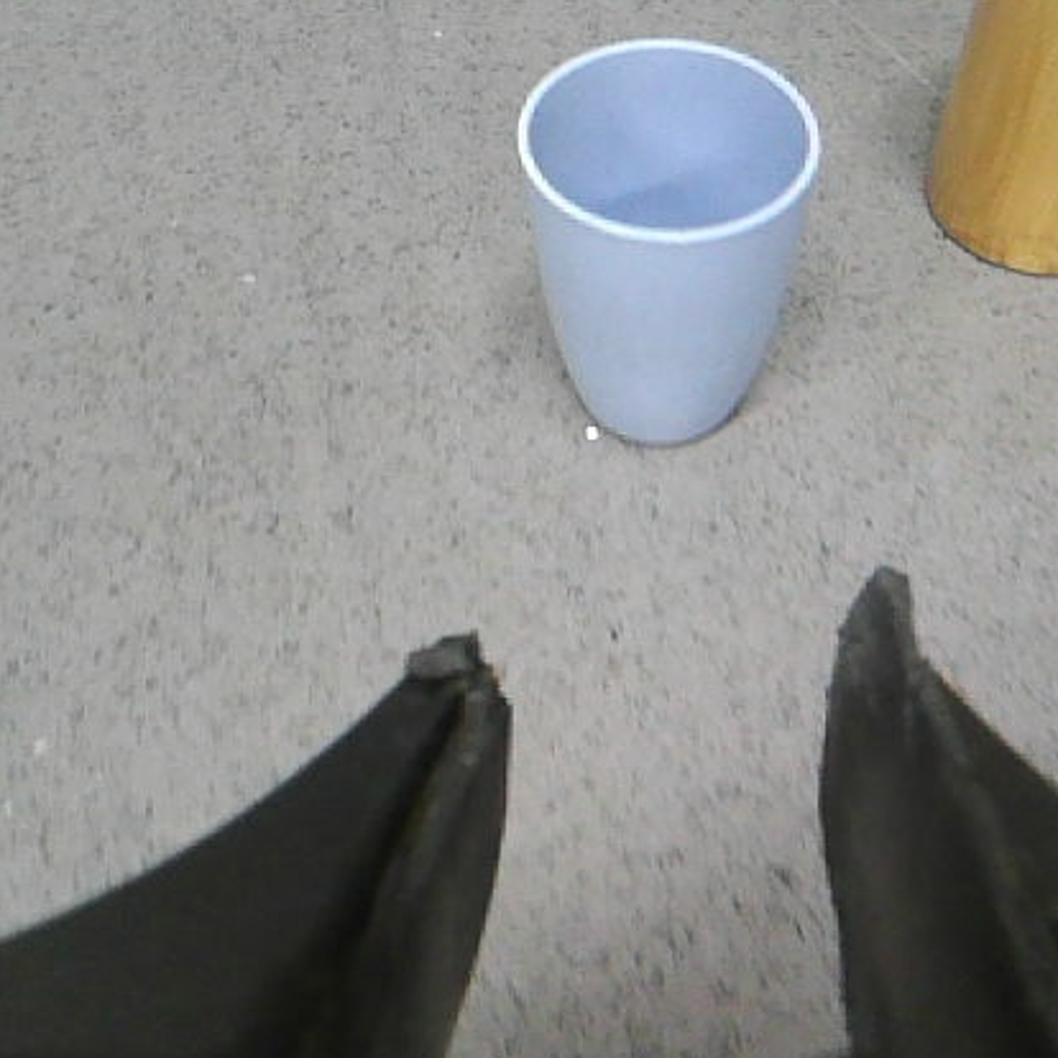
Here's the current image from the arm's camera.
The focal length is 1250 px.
What width must the gripper clear to close on the blue cup at (668, 154), in metres? Approx. 0.071 m.
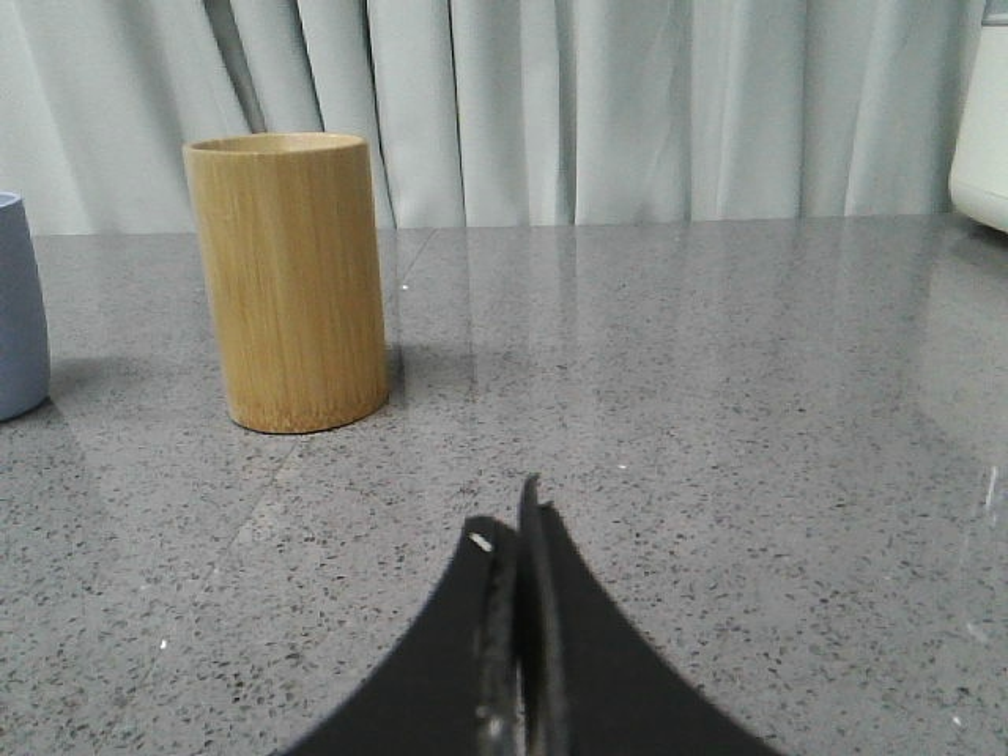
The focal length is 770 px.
What width must the gripper clear to close on the cylinder at (281, 200), in metres? Approx. 0.077 m.
